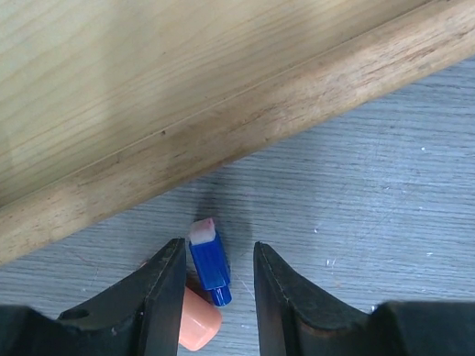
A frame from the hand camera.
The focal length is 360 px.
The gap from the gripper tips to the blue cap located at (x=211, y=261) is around 1.1 centimetres.
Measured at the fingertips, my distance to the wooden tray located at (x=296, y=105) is 7.3 centimetres.
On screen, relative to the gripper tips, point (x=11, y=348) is lower.
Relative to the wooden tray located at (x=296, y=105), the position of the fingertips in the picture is lower.
